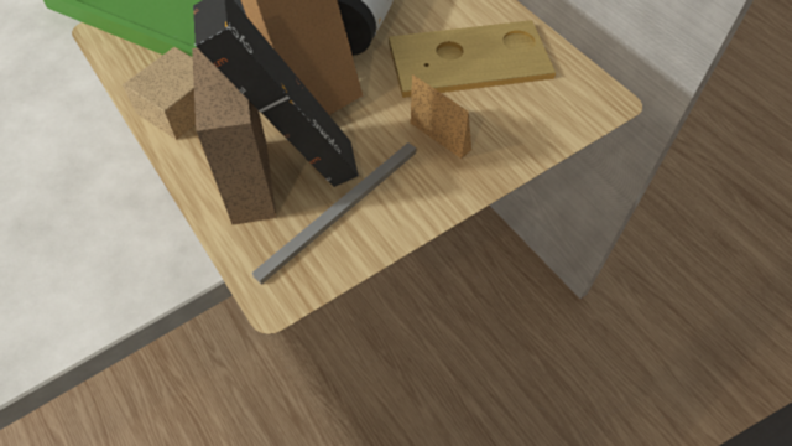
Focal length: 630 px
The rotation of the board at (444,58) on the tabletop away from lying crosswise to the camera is 10 deg.
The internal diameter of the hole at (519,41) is 3.4 cm.
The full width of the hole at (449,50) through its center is 2.9 cm.
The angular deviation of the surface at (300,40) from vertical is 20 deg.
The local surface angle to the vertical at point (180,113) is 0 deg.
